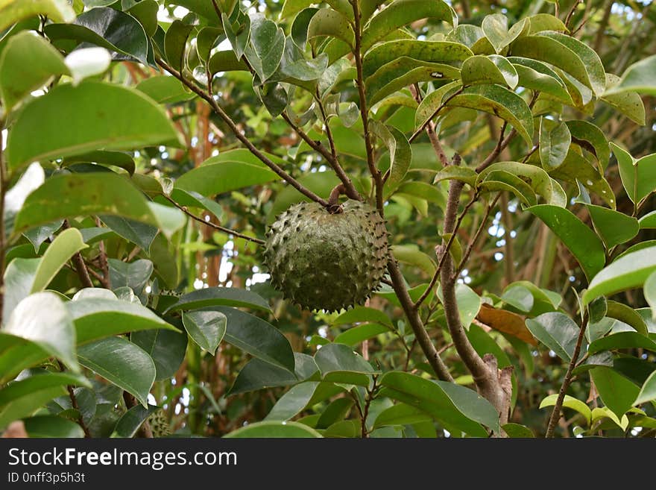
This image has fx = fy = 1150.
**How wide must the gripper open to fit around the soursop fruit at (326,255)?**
0.13 m

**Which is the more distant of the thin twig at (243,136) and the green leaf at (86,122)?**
the thin twig

